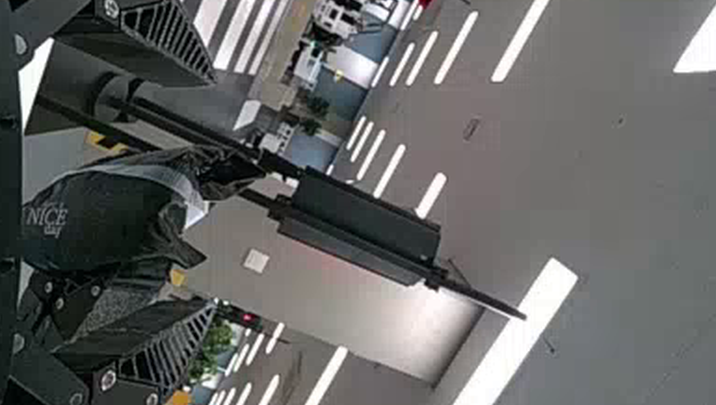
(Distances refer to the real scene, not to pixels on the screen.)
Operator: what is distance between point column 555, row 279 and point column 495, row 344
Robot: 54.7 cm
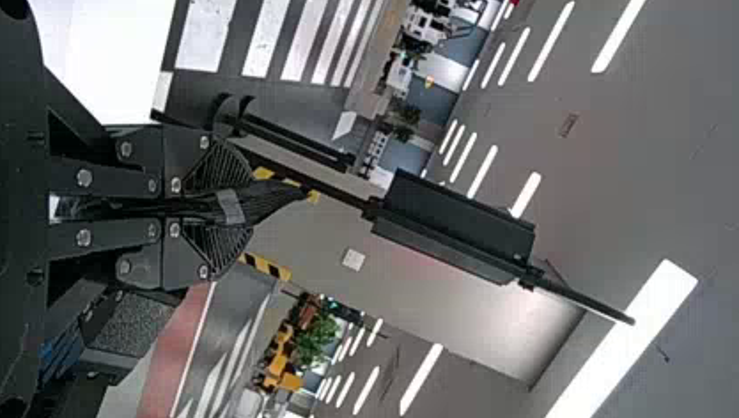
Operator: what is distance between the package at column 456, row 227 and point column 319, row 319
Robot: 692.5 cm
